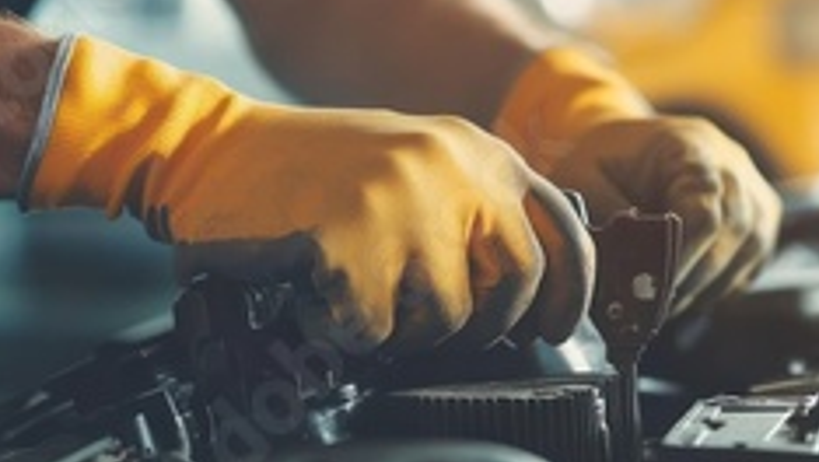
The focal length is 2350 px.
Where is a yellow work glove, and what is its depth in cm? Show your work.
Pixel: (316, 201)
Endpoints: (43, 117), (589, 285)
Apparent size = √((589 − 43)² + (285 − 117)²) = 571 px
Physical size ≈ 19.0 cm
Depth = focal length × physical size / apparent size = 2350 × 19.0 / 571 = 78.2 cm
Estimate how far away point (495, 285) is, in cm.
78.4
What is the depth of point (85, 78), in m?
0.814
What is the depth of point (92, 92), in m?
0.815
